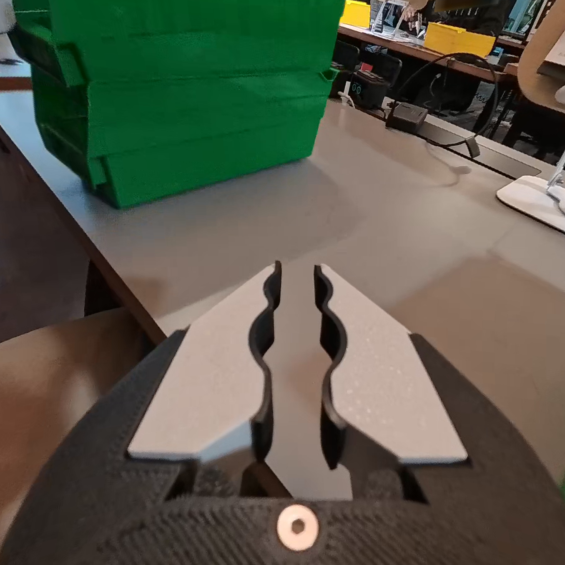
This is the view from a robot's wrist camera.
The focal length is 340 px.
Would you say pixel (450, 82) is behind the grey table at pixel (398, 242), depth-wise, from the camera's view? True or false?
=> True
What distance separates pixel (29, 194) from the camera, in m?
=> 0.639 meters
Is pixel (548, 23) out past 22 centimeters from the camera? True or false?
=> True
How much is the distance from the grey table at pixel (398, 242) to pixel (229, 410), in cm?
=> 31.0 centimeters
